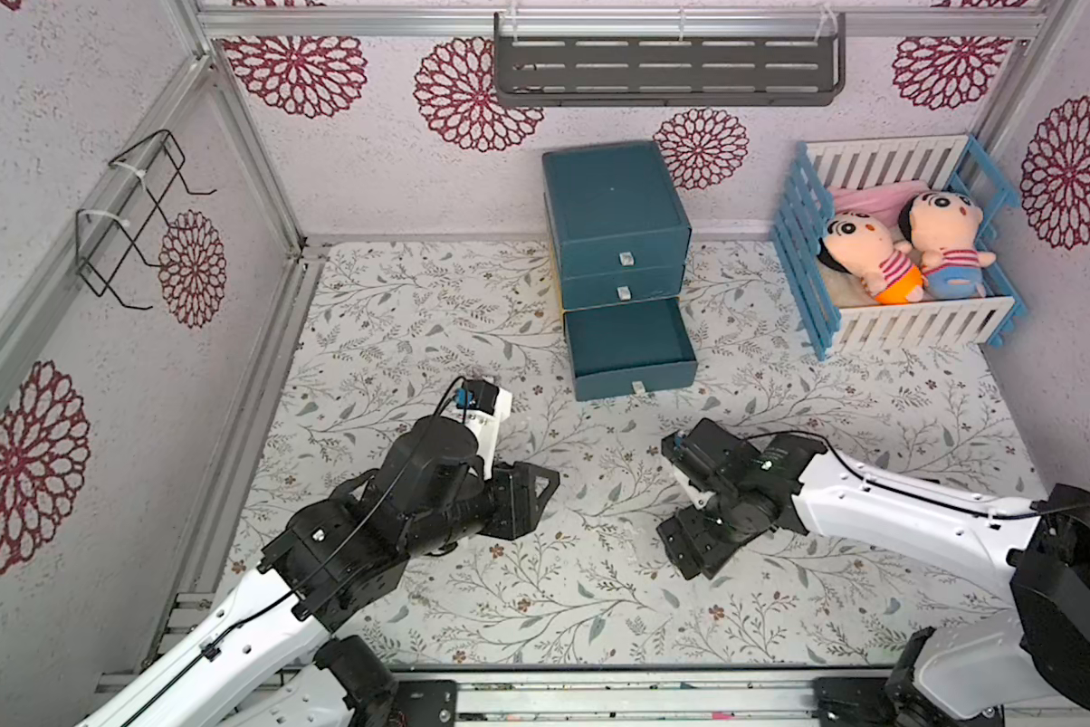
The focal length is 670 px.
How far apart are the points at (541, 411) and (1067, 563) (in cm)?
69.2
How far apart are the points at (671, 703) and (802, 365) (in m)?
0.528
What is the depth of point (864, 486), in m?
0.554
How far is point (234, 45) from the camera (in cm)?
99.1
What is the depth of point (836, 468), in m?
0.582
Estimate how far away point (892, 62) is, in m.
1.029
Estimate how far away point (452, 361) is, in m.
1.071
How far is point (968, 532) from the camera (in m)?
0.481
